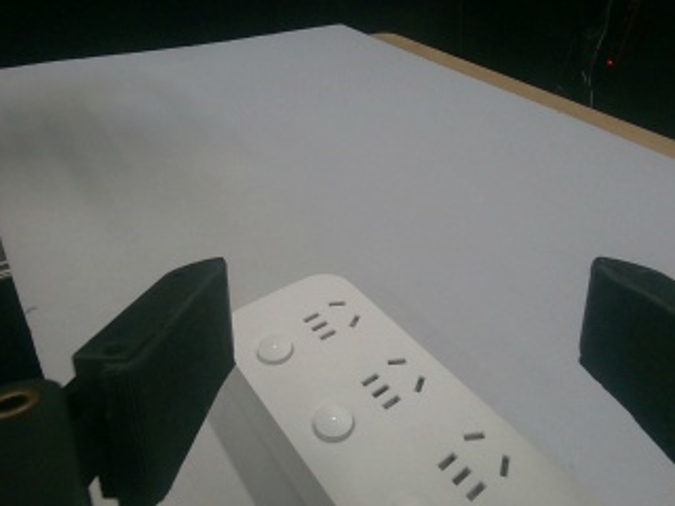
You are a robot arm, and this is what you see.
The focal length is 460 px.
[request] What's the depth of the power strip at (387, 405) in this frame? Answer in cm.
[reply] 17.3
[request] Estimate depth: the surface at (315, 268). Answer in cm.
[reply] 28.0
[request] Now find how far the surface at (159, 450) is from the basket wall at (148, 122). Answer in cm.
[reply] No basket wall visible.
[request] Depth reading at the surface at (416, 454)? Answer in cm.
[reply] 15.8
